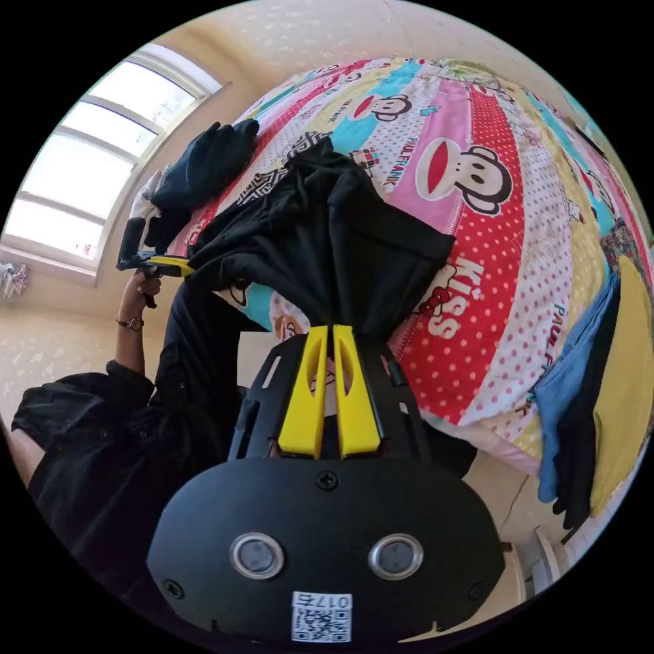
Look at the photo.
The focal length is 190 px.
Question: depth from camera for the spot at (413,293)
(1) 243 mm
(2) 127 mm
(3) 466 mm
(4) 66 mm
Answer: (1)

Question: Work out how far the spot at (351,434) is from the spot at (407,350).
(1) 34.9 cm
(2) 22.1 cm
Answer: (2)

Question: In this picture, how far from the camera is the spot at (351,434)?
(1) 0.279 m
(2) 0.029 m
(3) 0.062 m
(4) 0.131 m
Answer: (3)

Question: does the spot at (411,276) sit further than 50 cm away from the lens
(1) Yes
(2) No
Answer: (2)

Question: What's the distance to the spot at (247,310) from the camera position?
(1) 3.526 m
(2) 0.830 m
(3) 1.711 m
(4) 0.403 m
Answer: (4)

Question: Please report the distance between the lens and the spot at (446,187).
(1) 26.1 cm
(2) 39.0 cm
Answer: (1)

